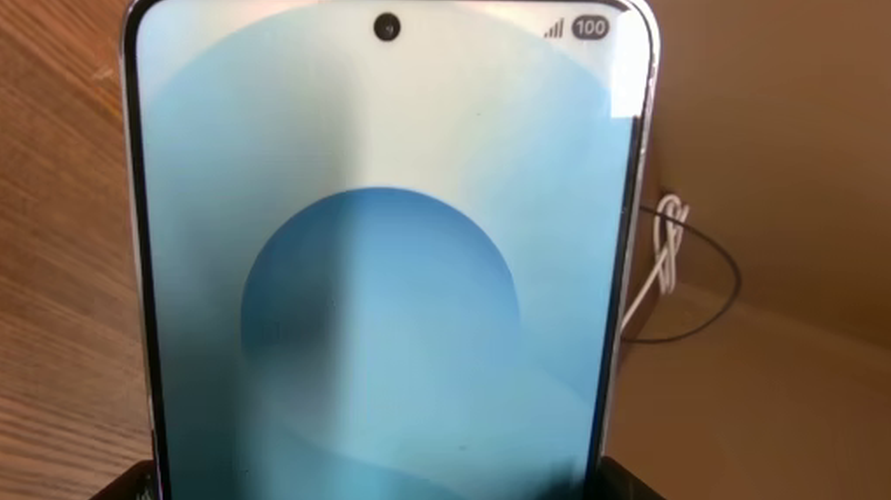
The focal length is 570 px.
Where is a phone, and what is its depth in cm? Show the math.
Pixel: (386, 130)
Edge pixels: (142, 293), (619, 293)
Size in pixels = 619 − 142 = 477 px
True size ≈ 6.9 cm
Distance = focal length × true size ÷ size in pixels = 570 × 6.9 ÷ 477 = 8.2 cm
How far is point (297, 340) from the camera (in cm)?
8.2
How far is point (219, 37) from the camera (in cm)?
7.3
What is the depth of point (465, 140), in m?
0.08
